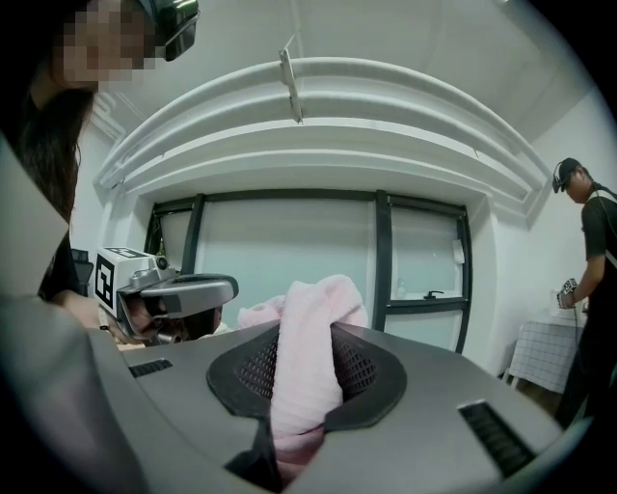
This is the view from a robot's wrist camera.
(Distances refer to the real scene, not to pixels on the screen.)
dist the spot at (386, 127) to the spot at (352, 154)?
29.8 centimeters.

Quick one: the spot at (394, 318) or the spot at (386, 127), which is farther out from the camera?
The spot at (394, 318).

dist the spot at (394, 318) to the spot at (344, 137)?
136.5 centimeters.

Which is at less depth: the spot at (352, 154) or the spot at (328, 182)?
The spot at (352, 154).

